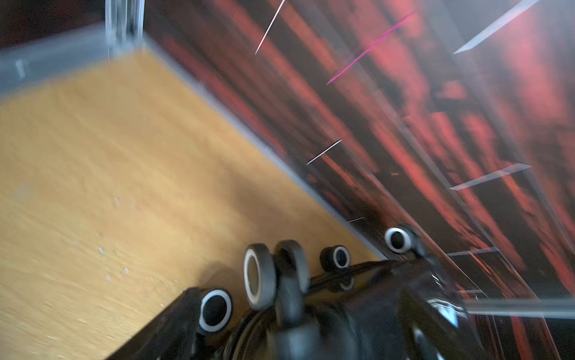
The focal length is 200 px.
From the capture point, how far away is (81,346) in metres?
0.224

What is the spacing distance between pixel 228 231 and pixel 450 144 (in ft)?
1.382

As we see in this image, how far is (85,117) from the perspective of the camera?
306 millimetres

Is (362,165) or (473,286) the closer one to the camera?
(362,165)

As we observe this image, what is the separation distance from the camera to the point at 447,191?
1.349ft

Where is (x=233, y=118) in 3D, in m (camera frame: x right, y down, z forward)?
(-0.137, -0.138, 0.485)

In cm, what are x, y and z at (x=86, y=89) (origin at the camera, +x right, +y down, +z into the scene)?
(-32.6, -13.5, 32.1)

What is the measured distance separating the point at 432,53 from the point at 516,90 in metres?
0.124

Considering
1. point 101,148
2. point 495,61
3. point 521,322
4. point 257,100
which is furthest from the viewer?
point 521,322

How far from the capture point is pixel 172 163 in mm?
360

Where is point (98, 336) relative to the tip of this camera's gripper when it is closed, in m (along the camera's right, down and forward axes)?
(-0.223, 0.121, 0.138)

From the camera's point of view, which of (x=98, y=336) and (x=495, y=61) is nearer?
(x=98, y=336)

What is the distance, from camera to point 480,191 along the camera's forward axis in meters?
0.390

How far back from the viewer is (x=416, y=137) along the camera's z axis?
0.359 metres

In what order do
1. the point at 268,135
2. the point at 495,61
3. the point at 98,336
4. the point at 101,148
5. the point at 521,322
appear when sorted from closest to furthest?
1. the point at 98,336
2. the point at 495,61
3. the point at 101,148
4. the point at 268,135
5. the point at 521,322

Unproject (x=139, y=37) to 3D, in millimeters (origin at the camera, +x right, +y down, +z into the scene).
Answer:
(-308, -270, 409)

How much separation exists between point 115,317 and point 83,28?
17.40 inches

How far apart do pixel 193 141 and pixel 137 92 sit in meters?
0.123

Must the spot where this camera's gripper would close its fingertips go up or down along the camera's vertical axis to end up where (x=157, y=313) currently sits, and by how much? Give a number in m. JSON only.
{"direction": "down", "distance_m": 0.119}

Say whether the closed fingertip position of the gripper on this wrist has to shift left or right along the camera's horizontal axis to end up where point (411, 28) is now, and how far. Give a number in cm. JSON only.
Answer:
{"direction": "right", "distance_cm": 16.0}

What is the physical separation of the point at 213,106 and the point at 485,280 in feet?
2.822

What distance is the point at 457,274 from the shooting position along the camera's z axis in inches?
23.41

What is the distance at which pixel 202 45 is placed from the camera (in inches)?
15.24

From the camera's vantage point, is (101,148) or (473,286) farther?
(473,286)

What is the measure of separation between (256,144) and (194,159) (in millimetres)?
160

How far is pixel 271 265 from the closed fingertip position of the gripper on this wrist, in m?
0.097

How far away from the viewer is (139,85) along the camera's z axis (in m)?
0.378
